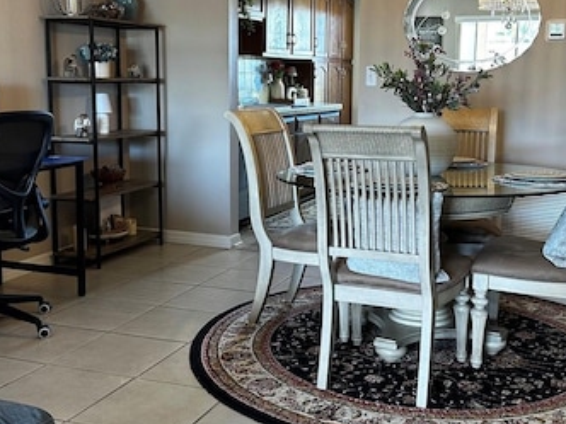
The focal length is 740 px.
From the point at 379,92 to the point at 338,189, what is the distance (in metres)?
1.98

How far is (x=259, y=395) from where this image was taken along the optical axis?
8.90 feet

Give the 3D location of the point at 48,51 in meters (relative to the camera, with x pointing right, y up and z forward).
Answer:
(-1.38, 0.95, 4.36)

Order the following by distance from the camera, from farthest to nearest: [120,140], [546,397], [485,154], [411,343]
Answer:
[120,140], [485,154], [411,343], [546,397]

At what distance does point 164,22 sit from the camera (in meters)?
4.92

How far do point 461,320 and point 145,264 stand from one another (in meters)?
2.24

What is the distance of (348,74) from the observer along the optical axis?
25.8 ft

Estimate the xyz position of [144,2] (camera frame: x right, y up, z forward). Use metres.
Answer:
(-0.94, 1.42, 4.95)

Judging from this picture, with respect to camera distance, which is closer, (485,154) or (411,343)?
(411,343)

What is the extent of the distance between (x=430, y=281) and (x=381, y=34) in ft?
7.41

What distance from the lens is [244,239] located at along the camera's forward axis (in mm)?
5202

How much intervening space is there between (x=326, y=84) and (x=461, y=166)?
12.6 ft

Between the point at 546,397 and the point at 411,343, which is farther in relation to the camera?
the point at 411,343

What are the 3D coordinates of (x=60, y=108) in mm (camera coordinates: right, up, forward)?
(-1345, 634, 4505)

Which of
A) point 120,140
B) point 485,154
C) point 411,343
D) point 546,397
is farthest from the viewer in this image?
point 120,140

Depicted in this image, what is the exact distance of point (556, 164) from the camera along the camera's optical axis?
412 centimetres

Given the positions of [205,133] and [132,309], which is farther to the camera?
[205,133]

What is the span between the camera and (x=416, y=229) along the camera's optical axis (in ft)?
8.10

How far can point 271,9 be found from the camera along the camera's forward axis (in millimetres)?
5736

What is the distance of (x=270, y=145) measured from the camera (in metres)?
3.56

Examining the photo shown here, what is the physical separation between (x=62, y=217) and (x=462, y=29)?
2741 millimetres

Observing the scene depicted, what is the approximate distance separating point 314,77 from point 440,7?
2546 mm

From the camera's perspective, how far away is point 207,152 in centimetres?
497
